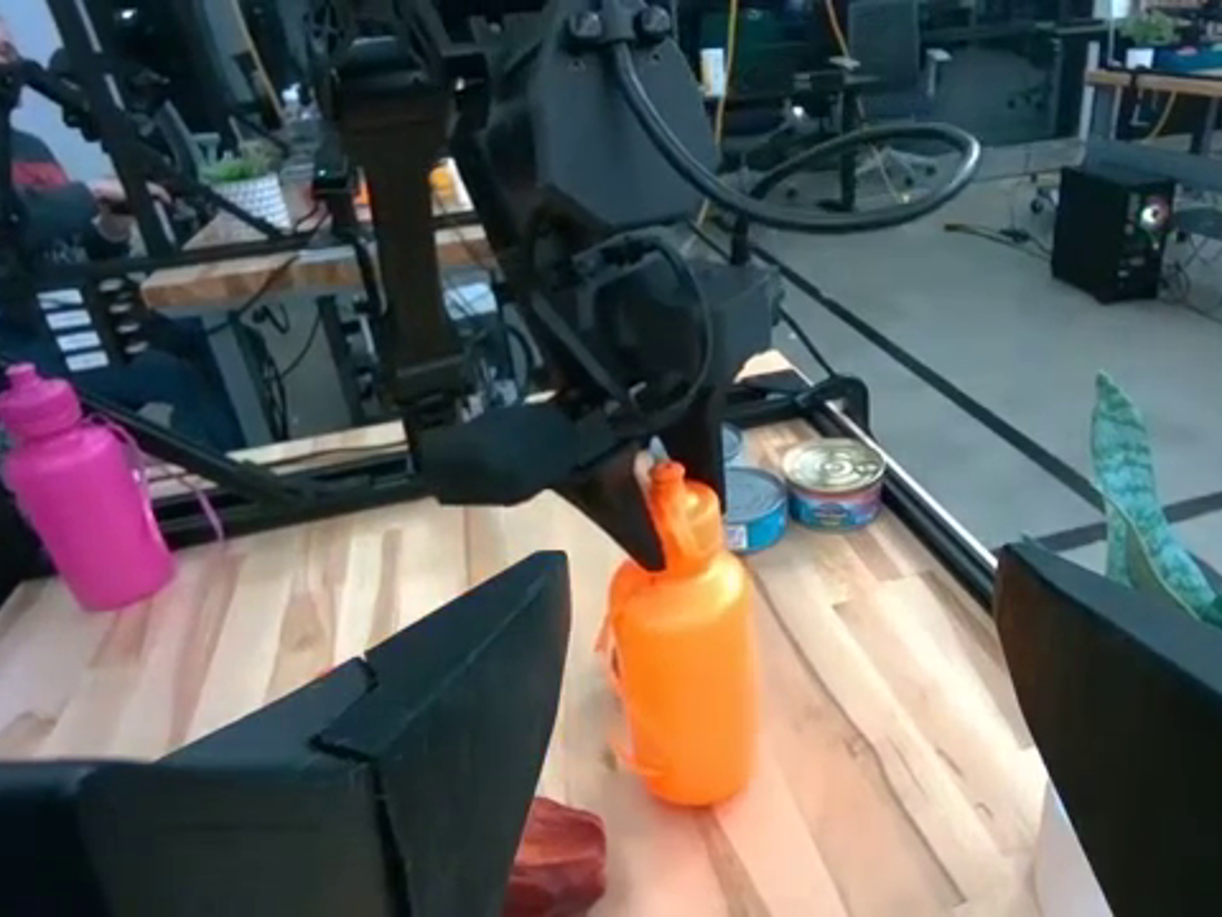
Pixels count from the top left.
<question>Before I go further, how long is the bottle at (x=75, y=480)?
A. 37 cm
B. 20 cm
C. 68 cm</question>
<answer>B</answer>
<question>Give me the range from the camera to the bottle at (x=75, y=480).
A. 37 cm
B. 168 cm
C. 101 cm
D. 61 cm</question>
<answer>D</answer>
